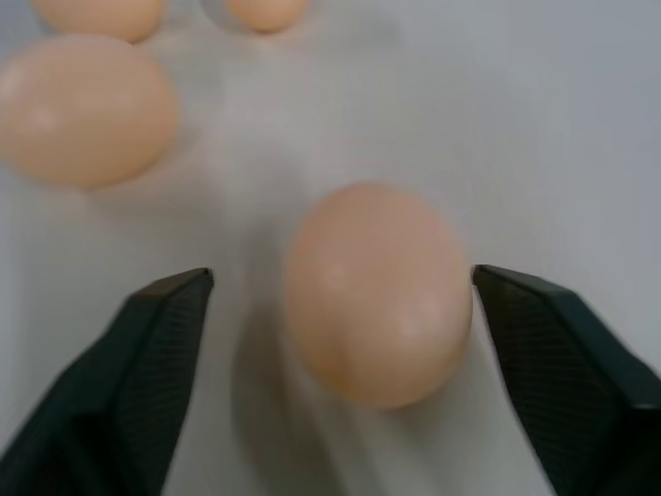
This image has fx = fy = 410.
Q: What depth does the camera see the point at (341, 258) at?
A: 83 mm
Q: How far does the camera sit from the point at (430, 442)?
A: 94 mm
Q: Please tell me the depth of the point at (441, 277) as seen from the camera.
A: 85 mm
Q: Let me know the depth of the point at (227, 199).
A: 133 mm
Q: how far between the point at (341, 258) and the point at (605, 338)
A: 47 mm
